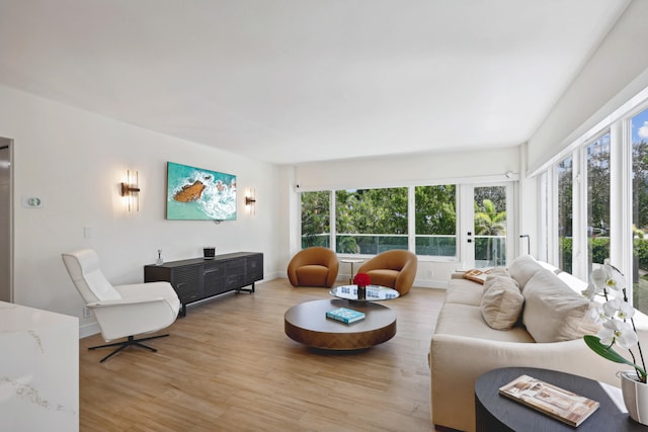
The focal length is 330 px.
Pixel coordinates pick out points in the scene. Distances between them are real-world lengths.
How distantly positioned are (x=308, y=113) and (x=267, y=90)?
75 cm

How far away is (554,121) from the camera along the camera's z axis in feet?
11.6

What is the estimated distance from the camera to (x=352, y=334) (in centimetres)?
290

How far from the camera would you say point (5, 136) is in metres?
3.07

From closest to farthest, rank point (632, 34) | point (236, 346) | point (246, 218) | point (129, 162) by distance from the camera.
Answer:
1. point (632, 34)
2. point (236, 346)
3. point (129, 162)
4. point (246, 218)

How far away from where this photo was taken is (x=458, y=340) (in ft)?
6.14

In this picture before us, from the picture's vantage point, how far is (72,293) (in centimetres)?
354

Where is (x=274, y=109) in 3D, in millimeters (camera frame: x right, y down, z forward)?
(-535, -1158, 3631)

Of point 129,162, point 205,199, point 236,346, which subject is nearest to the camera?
point 236,346

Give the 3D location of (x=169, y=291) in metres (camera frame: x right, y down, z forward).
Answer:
(-1.69, 0.83, 3.64)

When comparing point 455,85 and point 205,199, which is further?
point 205,199

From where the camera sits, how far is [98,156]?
3.82 m

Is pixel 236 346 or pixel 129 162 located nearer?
pixel 236 346

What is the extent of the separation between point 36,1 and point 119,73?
2.94 feet

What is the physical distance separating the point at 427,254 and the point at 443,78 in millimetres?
4029

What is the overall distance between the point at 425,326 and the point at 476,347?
217 centimetres

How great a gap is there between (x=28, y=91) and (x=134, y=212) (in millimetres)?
1607

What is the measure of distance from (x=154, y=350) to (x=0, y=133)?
2435 millimetres

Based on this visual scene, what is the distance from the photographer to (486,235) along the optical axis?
5.87m

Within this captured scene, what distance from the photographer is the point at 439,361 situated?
6.19 feet

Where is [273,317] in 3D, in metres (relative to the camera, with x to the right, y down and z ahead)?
(-0.64, 1.30, 4.29)

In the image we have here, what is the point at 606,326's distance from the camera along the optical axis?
47.7 inches

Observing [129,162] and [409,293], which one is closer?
[129,162]
